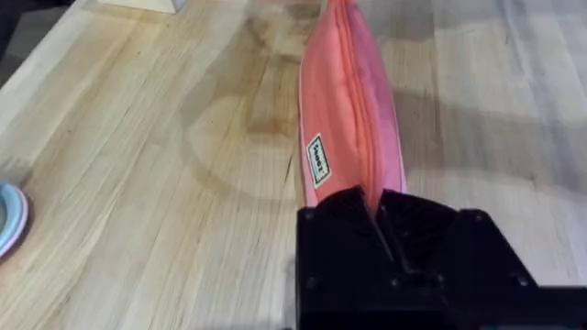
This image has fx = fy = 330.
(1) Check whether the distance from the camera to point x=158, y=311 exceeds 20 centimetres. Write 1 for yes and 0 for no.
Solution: 1
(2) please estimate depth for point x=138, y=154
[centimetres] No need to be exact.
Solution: Around 31 centimetres.
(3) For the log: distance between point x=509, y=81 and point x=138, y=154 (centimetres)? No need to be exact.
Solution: Estimated: 38 centimetres.
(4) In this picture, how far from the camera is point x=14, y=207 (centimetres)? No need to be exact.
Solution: 26 centimetres, roughly.
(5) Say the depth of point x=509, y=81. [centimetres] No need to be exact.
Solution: Estimated at 35 centimetres.
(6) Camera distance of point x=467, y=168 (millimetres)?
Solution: It's 295 millimetres away.
